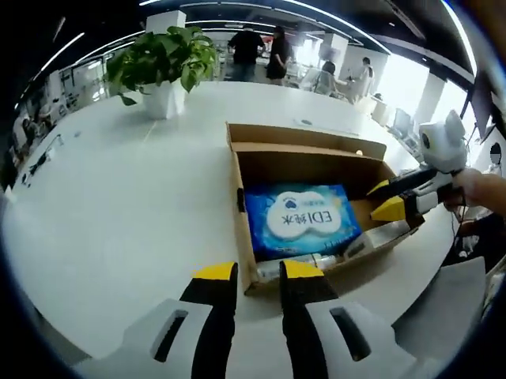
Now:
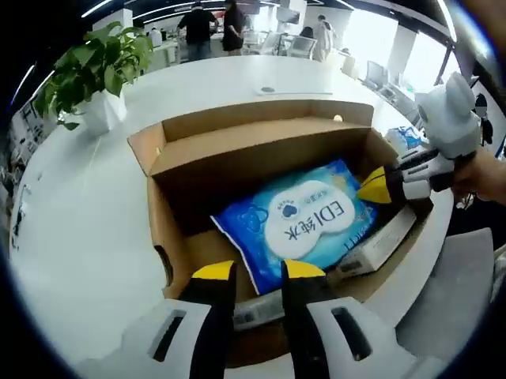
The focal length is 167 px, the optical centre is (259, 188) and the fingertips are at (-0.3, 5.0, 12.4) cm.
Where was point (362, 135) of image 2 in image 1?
[374, 167]
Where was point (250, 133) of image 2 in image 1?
[289, 147]
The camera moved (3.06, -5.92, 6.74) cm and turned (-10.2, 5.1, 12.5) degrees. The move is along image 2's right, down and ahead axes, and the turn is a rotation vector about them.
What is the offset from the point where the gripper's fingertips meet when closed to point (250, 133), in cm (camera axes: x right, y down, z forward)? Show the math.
Match in image 1: (289, 147)
Lens distortion: small
Without the rotation = (289, 147) rotated by (10.2, -5.1, -12.5) degrees = (262, 110)
Parallax in y = 110 - 133 = -23 px
Pixels from centre = 110 - 188 = -78 px
Depth = (focal length * move down - pixels from centre * move ahead) / parallax = (167 * (-5.92) - (-78) * 6.74) / (-23) = (-988.64 - (-525.72)) / (-23) = -462.92 / (-23) = 20.1 cm
Right of the camera: about -1.1 cm
Down from the camera: about -6.8 cm
Offset = (right, down, depth) - fingertips = (-1.1, -6.8, 20.1) - (-0.3, 5.0, 12.4) = (-0.8, -11.8, 7.7) cm
Between the fingers? no
